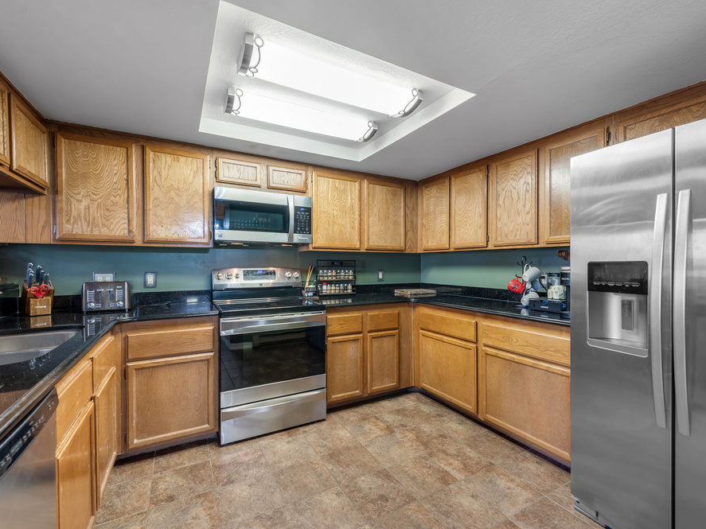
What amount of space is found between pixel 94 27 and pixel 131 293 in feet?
5.54

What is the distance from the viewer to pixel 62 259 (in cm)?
241

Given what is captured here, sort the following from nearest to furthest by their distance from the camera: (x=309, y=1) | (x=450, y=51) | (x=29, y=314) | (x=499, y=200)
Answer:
(x=309, y=1) → (x=450, y=51) → (x=29, y=314) → (x=499, y=200)

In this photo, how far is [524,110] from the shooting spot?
192 cm

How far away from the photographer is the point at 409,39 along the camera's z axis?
136 cm

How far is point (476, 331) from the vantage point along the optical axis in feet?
8.02

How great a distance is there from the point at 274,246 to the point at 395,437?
1.88m

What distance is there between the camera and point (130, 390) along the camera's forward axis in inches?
81.1

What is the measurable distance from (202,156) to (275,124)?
0.74 meters

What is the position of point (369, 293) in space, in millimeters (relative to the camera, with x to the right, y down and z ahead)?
(182, 317, 3518)

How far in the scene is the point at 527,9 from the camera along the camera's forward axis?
1190 millimetres

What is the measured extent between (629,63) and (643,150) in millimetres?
442

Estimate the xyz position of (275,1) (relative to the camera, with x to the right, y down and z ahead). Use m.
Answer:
(-0.27, -0.93, 1.18)

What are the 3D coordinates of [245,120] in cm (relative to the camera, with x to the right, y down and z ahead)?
(-77, -103, 238)

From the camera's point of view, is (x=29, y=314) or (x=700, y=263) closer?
(x=700, y=263)

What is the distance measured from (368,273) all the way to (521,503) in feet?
7.70

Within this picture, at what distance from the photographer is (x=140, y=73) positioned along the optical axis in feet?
5.38

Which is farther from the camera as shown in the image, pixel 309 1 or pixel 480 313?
pixel 480 313

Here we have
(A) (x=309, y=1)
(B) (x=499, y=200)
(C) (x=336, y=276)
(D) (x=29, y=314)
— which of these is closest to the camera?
(A) (x=309, y=1)

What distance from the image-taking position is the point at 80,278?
2446 mm

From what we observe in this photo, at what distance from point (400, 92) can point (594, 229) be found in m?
1.25

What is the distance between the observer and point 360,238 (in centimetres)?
322

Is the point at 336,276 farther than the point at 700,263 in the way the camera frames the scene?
Yes
